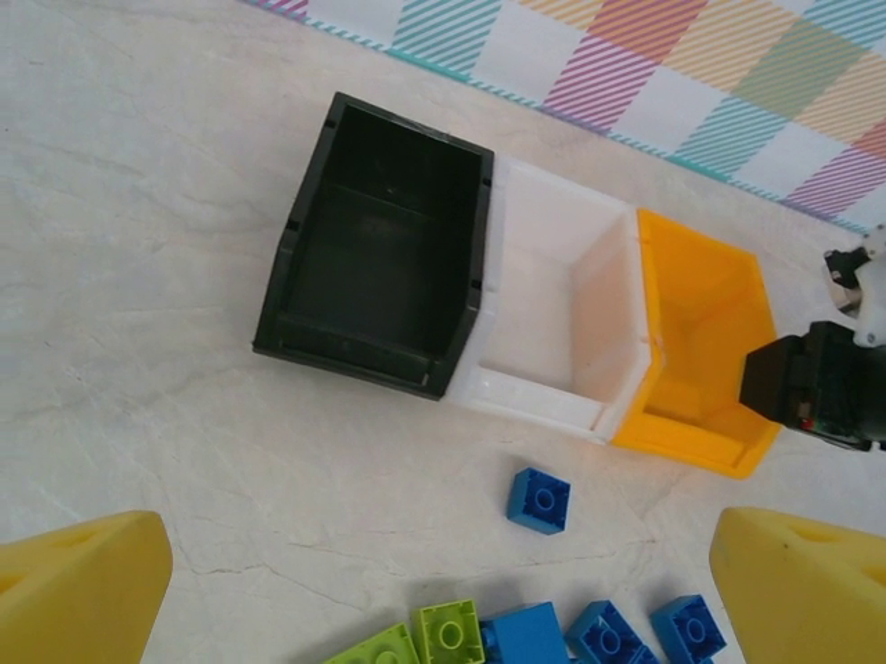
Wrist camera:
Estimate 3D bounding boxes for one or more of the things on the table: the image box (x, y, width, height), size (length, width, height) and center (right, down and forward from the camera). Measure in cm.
1. blue toy block: [507, 468, 63, 67], [3.4, 3.2, 2.3], [6.0, 11.1, 35.1] cm
2. black plastic bin: [253, 93, 241, 305], [17.4, 11.6, 8.5], [-4.2, -5.0, 36.0] cm
3. white plastic bin: [446, 155, 205, 288], [18.2, 12.3, 8.0], [7.1, -2.2, 39.7] cm

